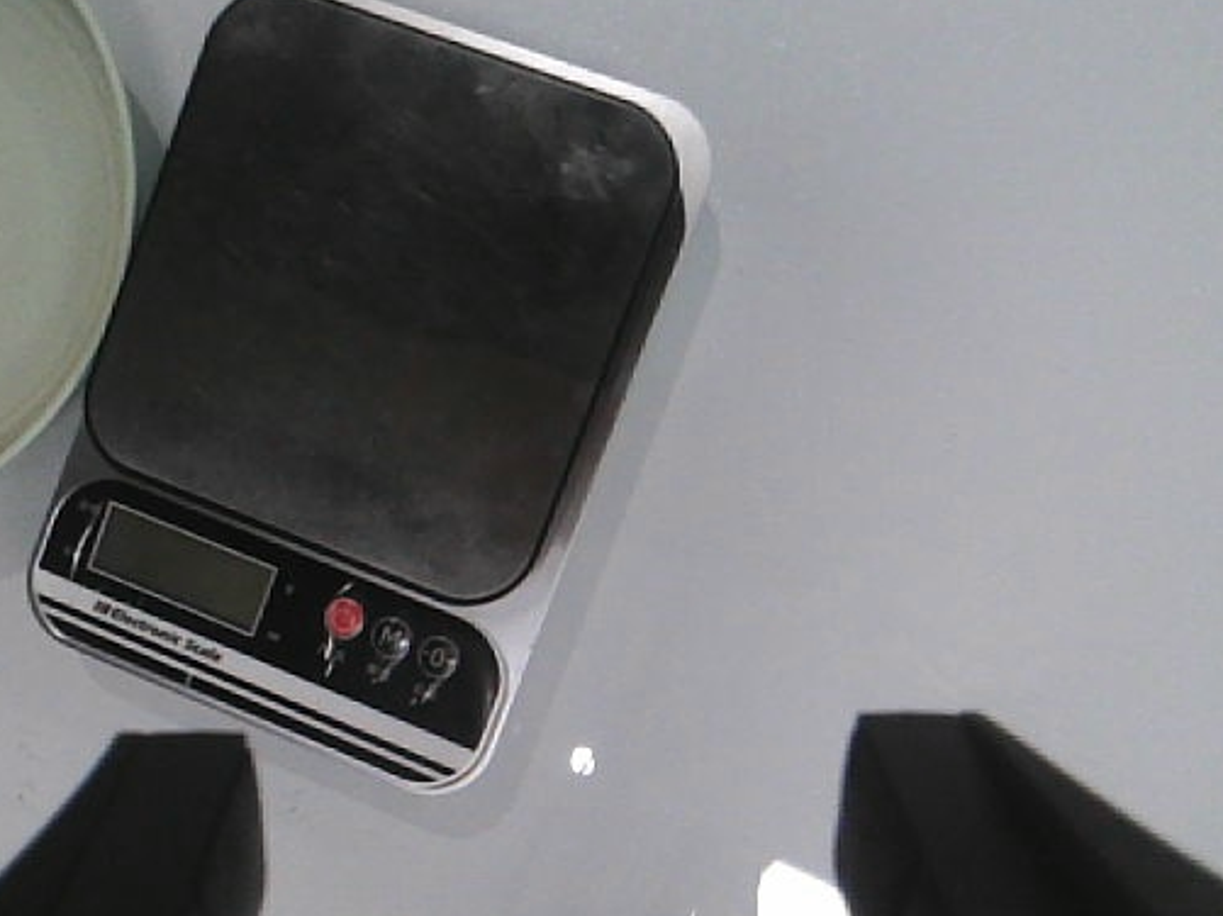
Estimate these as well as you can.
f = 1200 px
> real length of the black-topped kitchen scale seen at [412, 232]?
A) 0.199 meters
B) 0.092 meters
A
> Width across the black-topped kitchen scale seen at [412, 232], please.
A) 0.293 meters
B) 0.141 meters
B
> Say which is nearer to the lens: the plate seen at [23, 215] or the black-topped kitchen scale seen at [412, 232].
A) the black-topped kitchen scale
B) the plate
A
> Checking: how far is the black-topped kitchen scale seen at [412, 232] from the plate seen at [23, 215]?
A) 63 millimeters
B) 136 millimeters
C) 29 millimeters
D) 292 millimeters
B
